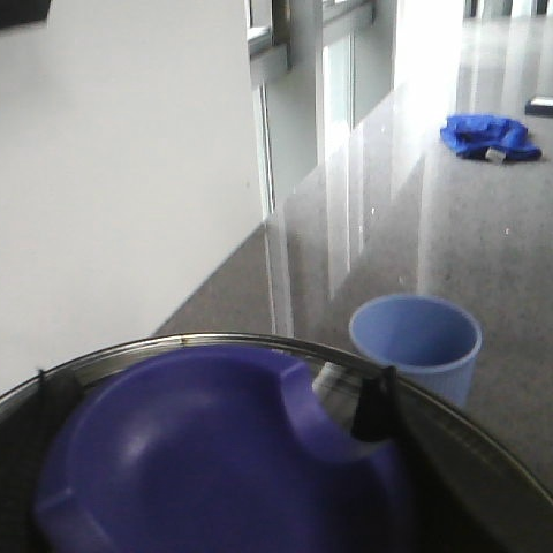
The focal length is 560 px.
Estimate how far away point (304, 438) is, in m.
0.088
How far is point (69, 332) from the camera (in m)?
0.468
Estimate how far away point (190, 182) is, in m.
0.601
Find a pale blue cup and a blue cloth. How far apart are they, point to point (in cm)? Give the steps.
Pale blue cup: pixel (423, 334), depth ≈ 40.0 cm
Blue cloth: pixel (469, 135), depth ≈ 92.6 cm
Difference across the image ≈ 35.9 cm
Depth difference = 92.6 − 40.0 = 52.6 cm
Distance = √(difference across the image² + depth difference²) = √(35.9² + 52.6²) = 63.7 cm
